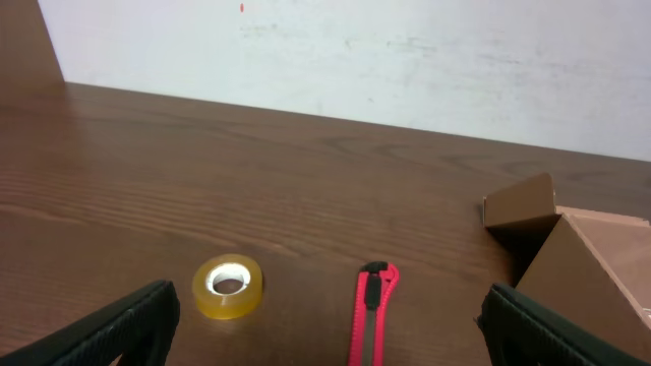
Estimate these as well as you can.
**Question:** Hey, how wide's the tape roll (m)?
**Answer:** approximately 0.056 m

